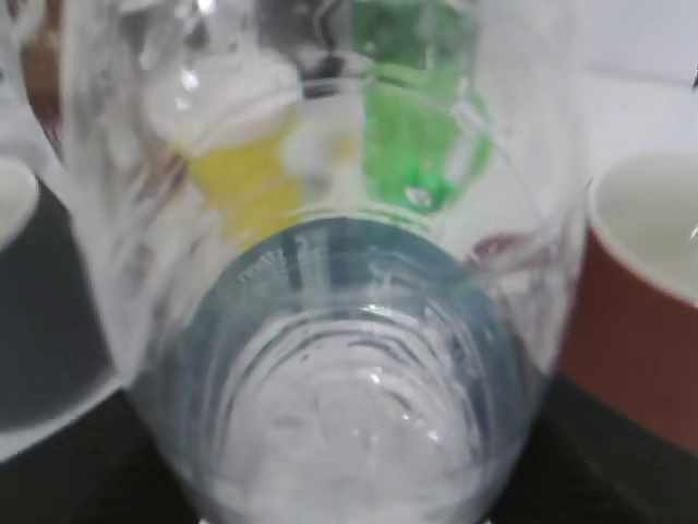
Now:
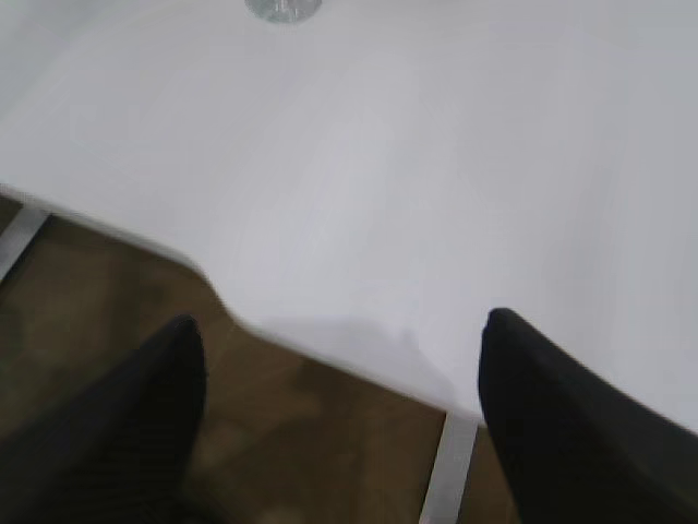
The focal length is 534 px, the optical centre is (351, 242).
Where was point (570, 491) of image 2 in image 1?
on the gripper
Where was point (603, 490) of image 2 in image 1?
on the gripper
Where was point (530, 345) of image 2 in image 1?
on the gripper
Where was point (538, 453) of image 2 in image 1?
on the gripper
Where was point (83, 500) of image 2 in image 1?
on the gripper
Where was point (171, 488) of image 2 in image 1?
on the gripper
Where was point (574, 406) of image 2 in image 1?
on the gripper
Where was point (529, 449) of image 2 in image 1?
on the gripper
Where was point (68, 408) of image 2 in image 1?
on the gripper
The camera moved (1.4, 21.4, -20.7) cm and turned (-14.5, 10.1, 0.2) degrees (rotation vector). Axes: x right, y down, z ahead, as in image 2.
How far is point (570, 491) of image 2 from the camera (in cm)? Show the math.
Match in image 1: it moves with the camera, so can't triangulate
Depth ≈ 8.1 cm
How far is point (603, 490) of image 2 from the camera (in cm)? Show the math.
Match in image 1: it moves with the camera, so can't triangulate
Depth ≈ 7.1 cm
